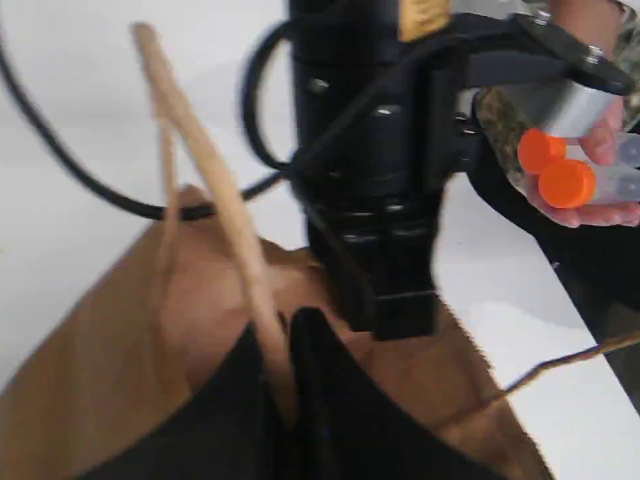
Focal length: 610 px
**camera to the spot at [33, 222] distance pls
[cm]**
54.2

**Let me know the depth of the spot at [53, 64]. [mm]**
671

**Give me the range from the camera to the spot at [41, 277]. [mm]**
510

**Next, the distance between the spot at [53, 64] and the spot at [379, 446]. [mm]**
714

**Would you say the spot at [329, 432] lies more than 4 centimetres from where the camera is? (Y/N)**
Y

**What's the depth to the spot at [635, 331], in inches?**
28.9

